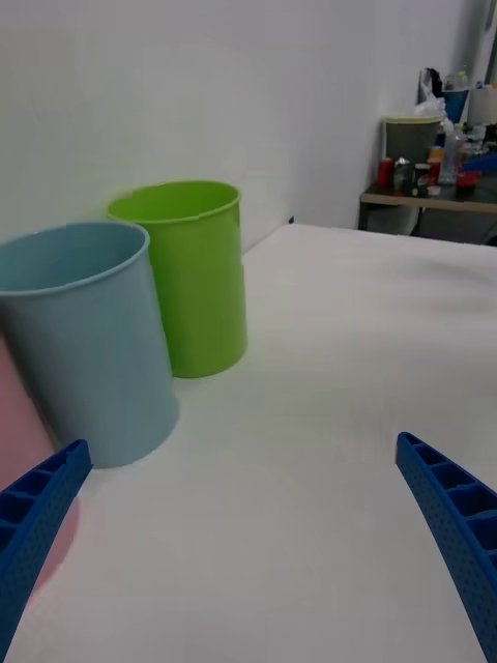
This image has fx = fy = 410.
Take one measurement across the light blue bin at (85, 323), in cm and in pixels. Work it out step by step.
True size ≈ 26.6 cm
Edges: (66, 226), (107, 466)
Size in the image = √((107 − 66)² + (466 − 226)²) = 243 px
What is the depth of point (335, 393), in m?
0.516
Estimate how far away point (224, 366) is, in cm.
56.6
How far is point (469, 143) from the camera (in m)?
1.511
